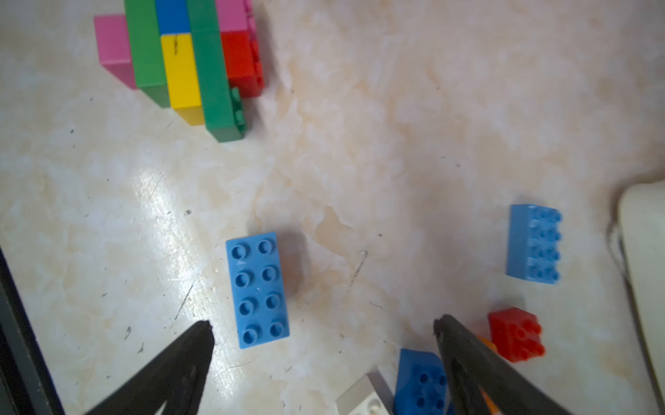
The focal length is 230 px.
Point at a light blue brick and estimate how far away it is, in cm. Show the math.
Position in the image: (257, 291)
Edges: (232, 294), (283, 287)
Size in pixels = √((283 − 232)² + (294 − 287)²) = 51 px
Real size ≈ 3.1 cm
Distance from the camera = focal length × real size ÷ size in pixels = 230 × 3.1 ÷ 51 = 14.0 cm
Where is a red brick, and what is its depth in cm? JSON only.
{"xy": [516, 333], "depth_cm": 19.6}
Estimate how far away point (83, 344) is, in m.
0.162
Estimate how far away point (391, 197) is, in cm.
21.0
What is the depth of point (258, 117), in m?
0.195
